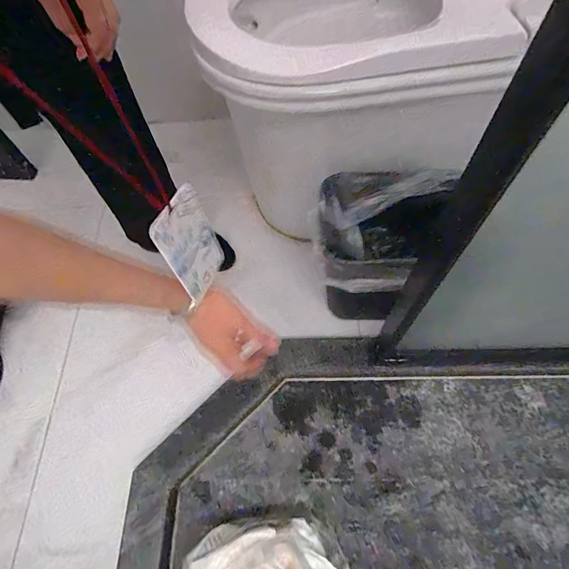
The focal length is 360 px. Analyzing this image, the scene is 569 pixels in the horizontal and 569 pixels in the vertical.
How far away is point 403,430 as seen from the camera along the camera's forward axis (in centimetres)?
59.8

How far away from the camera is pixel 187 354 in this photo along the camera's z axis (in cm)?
70.2

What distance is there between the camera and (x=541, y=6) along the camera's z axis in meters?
0.419

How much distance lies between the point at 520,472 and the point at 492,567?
0.141 metres

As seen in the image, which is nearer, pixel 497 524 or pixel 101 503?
pixel 497 524

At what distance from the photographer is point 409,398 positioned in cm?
61.5

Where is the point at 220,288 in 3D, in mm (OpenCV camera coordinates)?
(-72, 5, 400)

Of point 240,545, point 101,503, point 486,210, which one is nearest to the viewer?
point 486,210

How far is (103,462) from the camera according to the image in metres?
0.640

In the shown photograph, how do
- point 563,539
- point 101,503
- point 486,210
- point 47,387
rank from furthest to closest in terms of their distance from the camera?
point 47,387 > point 101,503 > point 563,539 > point 486,210

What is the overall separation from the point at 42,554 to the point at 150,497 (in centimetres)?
22.6

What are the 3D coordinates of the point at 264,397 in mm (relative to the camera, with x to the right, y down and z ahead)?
(-34, 196, 617)

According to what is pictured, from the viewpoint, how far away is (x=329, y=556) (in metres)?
0.500

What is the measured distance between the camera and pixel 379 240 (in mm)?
554

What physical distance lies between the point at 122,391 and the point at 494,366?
68.1 cm

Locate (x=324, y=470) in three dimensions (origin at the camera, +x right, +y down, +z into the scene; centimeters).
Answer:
(6.5, 30.3, 57.8)

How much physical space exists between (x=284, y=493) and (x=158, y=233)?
0.470 m

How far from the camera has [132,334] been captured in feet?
2.364

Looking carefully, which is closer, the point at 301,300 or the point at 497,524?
the point at 497,524

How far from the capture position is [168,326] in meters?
0.721

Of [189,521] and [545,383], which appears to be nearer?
[189,521]

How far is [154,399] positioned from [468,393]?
573 millimetres

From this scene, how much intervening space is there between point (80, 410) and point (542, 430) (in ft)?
2.662
